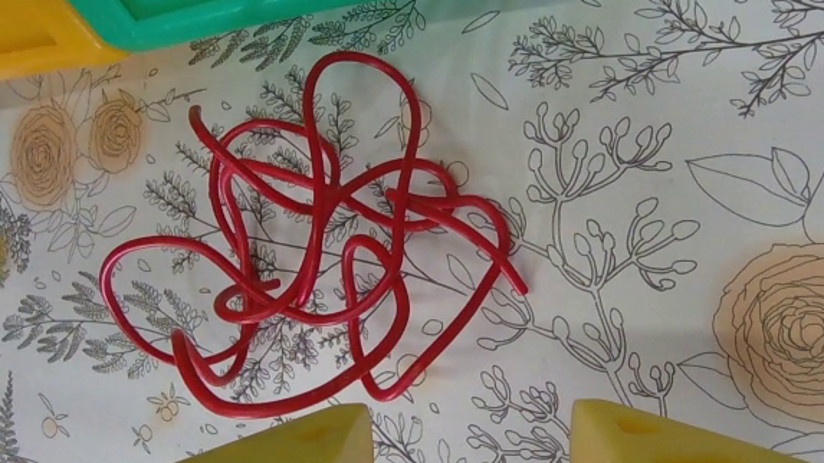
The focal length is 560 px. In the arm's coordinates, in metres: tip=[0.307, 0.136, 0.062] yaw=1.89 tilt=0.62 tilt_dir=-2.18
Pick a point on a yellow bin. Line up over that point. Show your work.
Yellow bin: at (46, 38)
Spot straight below the gripper: (548, 366)
Offset right in the image ~ -0.128 m
Offset up in the image ~ 0.089 m
Image right, in the arm's axes = (cos(yaw), sin(yaw)) = (cos(1.89), sin(1.89)) = (-0.314, 0.949)
Image up, in the arm's axes = (-sin(yaw), cos(yaw)) = (-0.949, -0.314)
Move = offset right * image right + offset up * image up = -0.128 * (-0.314, 0.949) + 0.089 * (-0.949, -0.314) = (-0.044, -0.149) m
Goal = tip + move = (0.307, 0.136) + (-0.044, -0.149) = (0.263, -0.013) m
Distance to move = sqrt((-0.044)**2 + (-0.149)**2) = 0.155 m
Already lined up (within 0.02 m)? 0.155 >= 0.02, so no
